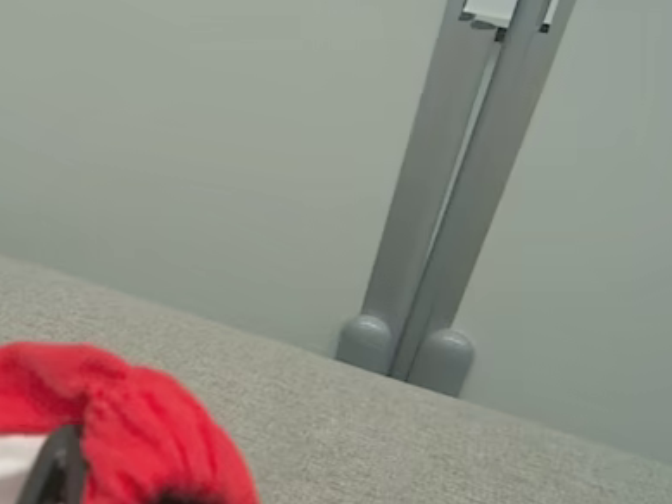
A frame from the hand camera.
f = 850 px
| distance the spot at (x=526, y=492) to the spot at (x=432, y=125) (mm) | 327 |
| the spot at (x=432, y=125) or the spot at (x=360, y=389) farther away | spot at (x=432, y=125) |
| depth gap the spot at (x=194, y=125) vs the spot at (x=526, y=492) (mm) | 299 |
